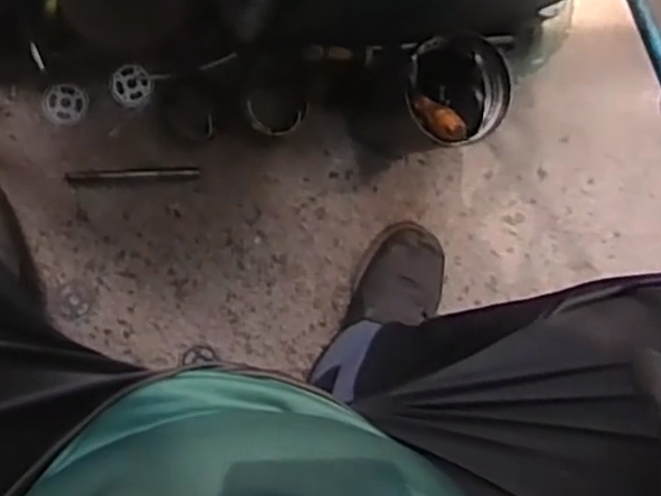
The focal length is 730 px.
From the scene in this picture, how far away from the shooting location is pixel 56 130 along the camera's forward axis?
803 mm

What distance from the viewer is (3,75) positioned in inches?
30.67

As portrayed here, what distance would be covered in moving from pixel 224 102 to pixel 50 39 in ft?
0.690

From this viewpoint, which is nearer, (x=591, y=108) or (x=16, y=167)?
(x=16, y=167)

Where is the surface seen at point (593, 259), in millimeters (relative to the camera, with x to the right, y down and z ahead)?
(341, 13, 1030)

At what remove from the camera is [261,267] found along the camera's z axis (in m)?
0.889

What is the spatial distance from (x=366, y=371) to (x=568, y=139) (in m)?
0.443

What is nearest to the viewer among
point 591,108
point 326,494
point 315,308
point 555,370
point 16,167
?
point 326,494

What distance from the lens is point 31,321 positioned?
1.496 feet

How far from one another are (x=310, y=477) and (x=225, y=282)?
1.622 feet

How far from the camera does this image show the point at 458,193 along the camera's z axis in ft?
3.180

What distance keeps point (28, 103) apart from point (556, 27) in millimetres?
678

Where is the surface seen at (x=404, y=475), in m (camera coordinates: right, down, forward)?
(0.041, 0.130, 0.437)

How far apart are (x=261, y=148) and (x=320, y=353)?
25.8cm

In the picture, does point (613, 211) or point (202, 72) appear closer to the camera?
point (202, 72)

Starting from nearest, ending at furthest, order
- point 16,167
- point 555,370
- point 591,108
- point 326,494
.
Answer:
point 326,494, point 555,370, point 16,167, point 591,108

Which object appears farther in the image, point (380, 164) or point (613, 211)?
point (613, 211)

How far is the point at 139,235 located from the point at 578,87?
60.5 cm

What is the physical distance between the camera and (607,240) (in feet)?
3.384

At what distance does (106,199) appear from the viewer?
82.7 centimetres

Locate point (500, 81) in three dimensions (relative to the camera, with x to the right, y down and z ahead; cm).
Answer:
(17.4, -17.5, 79.0)

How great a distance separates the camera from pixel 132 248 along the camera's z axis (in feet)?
2.764

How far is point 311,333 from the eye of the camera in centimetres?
91.2
